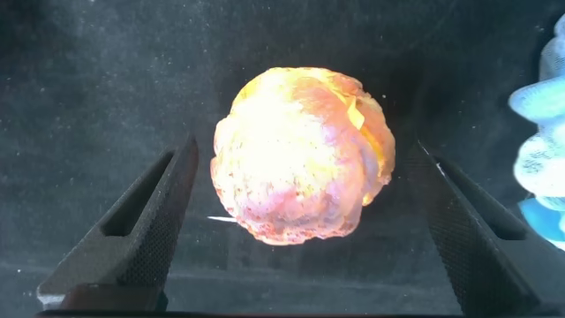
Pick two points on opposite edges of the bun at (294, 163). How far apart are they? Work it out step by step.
True size ~ 7.1 cm
Endpoints: (247, 229), (356, 79)
Apparent size = sqrt((356 - 247)**2 + (229 - 79)**2) = 185 px
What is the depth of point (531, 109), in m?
0.113
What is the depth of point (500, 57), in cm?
12.0
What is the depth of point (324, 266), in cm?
20.5
